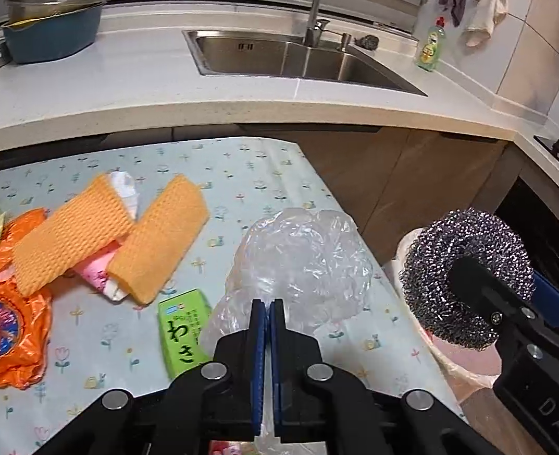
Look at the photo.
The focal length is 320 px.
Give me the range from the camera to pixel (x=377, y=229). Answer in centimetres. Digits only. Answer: 92.0
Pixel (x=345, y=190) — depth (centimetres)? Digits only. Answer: 73.7
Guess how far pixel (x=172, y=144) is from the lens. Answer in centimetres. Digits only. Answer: 46.8
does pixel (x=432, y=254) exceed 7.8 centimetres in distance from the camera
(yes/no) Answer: yes
